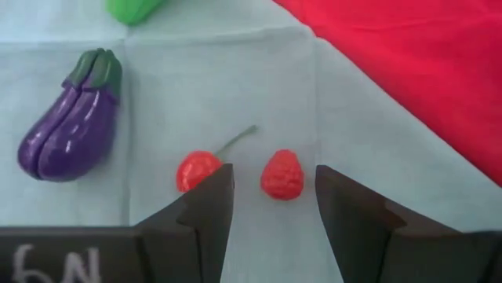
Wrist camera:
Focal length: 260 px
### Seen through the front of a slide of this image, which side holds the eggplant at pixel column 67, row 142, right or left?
left

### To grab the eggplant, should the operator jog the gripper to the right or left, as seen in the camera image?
left

